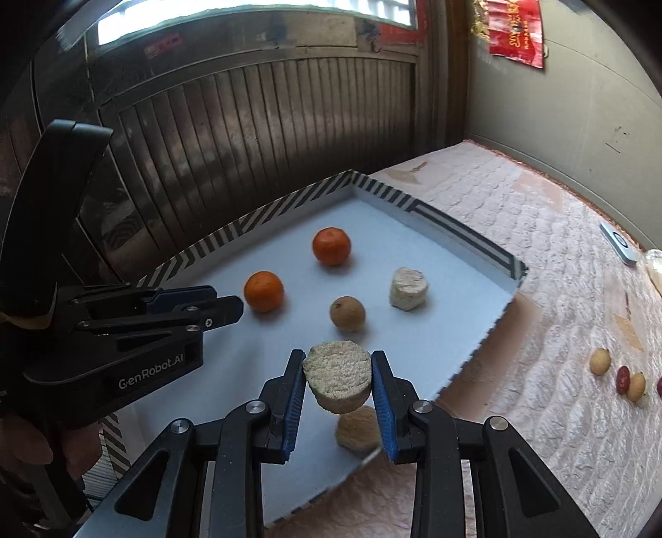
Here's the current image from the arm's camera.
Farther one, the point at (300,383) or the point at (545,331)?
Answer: The point at (545,331).
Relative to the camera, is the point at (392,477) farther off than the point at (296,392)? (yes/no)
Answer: Yes.
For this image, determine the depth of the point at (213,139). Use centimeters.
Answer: About 26.7 centimeters.
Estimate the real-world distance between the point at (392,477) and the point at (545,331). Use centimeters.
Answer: About 17.1 centimeters.
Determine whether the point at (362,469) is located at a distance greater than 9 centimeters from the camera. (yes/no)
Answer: Yes.
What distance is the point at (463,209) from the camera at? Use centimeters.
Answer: About 27.7 centimeters.
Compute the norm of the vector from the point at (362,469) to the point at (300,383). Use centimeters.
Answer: About 7.5 centimeters.
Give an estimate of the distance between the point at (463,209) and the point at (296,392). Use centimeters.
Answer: About 29.5 centimeters.
